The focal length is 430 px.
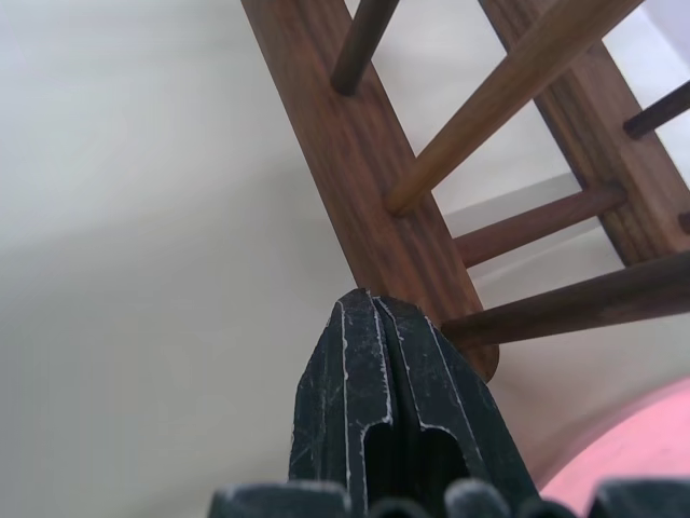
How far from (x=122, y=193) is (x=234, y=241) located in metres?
0.03

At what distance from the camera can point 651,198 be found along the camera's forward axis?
0.16 meters

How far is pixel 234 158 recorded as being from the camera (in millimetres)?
133

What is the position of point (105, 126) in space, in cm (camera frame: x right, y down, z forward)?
(-6.9, -3.9, 12.5)

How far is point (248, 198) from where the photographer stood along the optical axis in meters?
0.13

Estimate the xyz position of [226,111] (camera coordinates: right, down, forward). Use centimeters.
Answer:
(-3.6, -4.7, 13.6)

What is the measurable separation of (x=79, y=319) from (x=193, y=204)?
4.3 centimetres

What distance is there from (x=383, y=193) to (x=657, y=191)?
0.12m

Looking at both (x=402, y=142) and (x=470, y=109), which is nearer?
(x=470, y=109)

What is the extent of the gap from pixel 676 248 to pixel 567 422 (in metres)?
0.08

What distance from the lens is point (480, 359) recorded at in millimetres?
123

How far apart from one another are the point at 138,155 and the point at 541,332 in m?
0.12

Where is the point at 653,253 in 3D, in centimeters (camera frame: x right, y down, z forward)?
(11.7, -0.2, 15.6)

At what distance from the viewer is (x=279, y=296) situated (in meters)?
0.12

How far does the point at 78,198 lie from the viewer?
0.12 metres

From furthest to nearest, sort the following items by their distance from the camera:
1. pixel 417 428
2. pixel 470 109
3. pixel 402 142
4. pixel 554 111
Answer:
pixel 554 111
pixel 402 142
pixel 470 109
pixel 417 428

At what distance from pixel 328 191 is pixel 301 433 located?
8.4 centimetres

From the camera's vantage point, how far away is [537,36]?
2.87 inches

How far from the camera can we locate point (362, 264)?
0.12 m

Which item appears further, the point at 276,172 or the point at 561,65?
the point at 276,172

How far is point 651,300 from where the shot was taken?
7.0cm

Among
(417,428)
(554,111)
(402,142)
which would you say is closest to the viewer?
(417,428)
